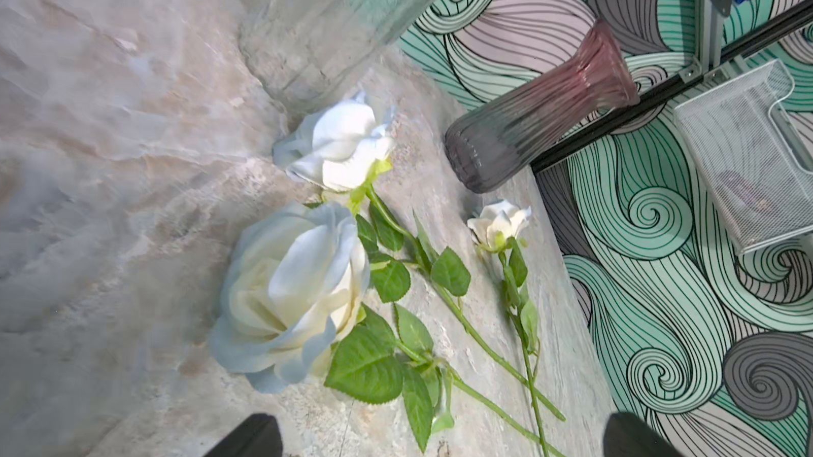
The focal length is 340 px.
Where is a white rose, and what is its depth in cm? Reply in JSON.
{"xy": [297, 282], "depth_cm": 14.6}
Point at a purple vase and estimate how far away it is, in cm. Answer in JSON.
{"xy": [500, 136], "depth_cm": 42.0}
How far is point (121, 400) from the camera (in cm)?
12.9
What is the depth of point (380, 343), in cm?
20.2
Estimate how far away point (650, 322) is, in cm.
68.5
